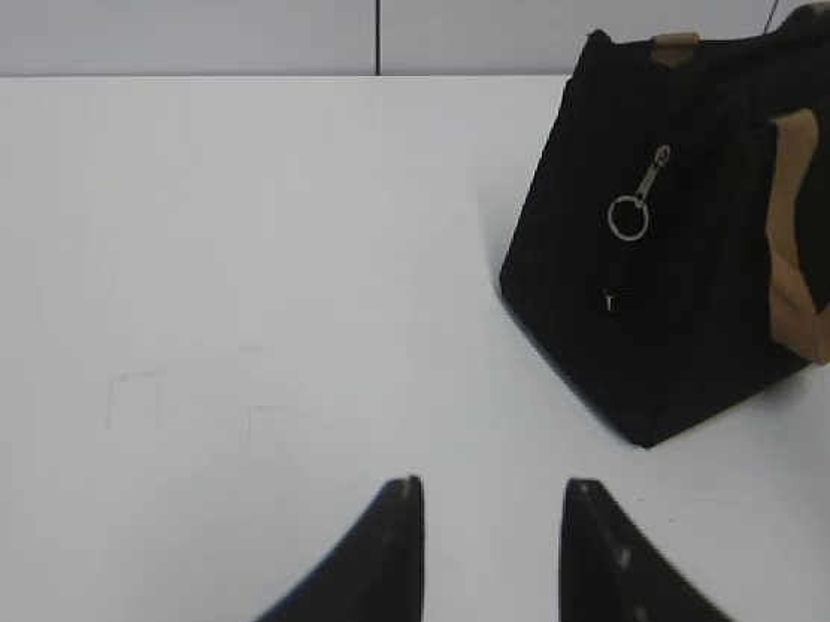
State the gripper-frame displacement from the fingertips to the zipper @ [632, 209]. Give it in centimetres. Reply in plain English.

6.9 centimeters to the right, 0.6 centimeters up and 25.2 centimeters forward, relative to the hand.

